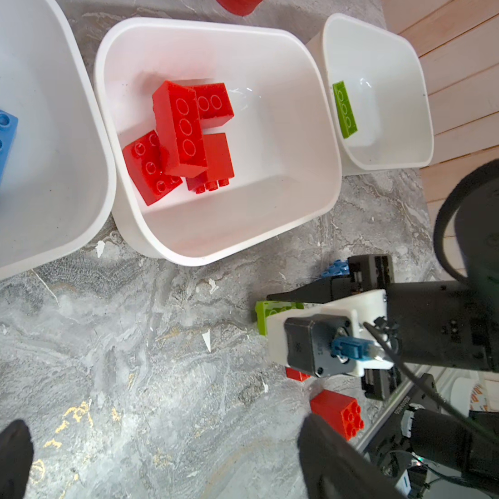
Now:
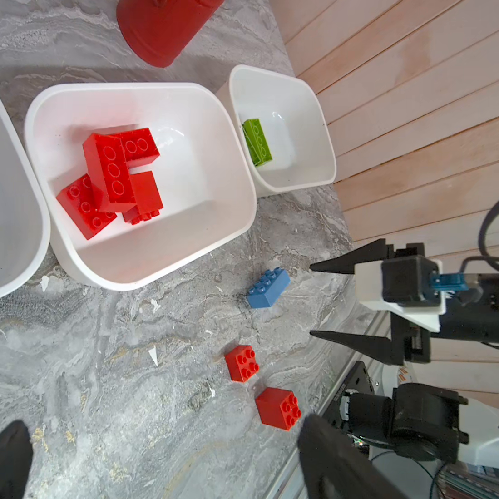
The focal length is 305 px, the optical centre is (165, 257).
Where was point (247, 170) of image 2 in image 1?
[335, 139]
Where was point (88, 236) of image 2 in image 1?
[150, 202]
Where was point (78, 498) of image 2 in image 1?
[119, 479]
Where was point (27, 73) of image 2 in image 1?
[95, 11]
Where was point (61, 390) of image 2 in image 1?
[110, 365]
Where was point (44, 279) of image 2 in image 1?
[100, 244]
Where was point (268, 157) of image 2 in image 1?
[353, 129]
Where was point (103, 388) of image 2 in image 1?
[153, 369]
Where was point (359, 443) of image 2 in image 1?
[416, 463]
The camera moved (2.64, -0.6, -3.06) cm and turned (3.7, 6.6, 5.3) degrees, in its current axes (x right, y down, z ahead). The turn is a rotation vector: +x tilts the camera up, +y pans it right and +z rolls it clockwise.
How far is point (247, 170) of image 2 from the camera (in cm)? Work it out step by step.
Match in image 1: (335, 139)
Lens distortion: small, but non-square pixels can throw off triangulation
Depth by eye: about 35.5 cm
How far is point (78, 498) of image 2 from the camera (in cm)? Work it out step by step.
Match in image 1: (119, 479)
Lens distortion: small, but non-square pixels can throw off triangulation
Depth by eye: about 25.4 cm
